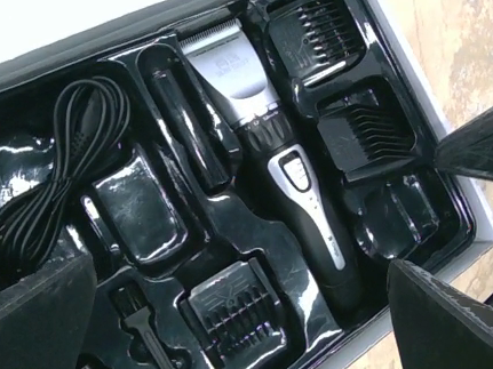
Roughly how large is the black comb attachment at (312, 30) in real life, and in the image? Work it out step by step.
Actual size ≈ 4.7 cm
Edges: (297, 0), (334, 73)
Size in pixels = sqrt((334 - 297)^2 + (73 - 0)^2) = 82 px
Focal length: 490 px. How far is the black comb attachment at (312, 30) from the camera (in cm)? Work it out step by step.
Distance = focal length * actual size / size in pixels = 490 * 4.7 / 82 = 28.1 cm
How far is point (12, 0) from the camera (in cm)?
21.9
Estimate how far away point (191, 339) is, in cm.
23.8
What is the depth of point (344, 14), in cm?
29.2
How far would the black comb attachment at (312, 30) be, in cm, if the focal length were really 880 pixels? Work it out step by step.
Distance = focal length * actual size / size in pixels = 880 * 4.7 / 82 = 50.4 cm
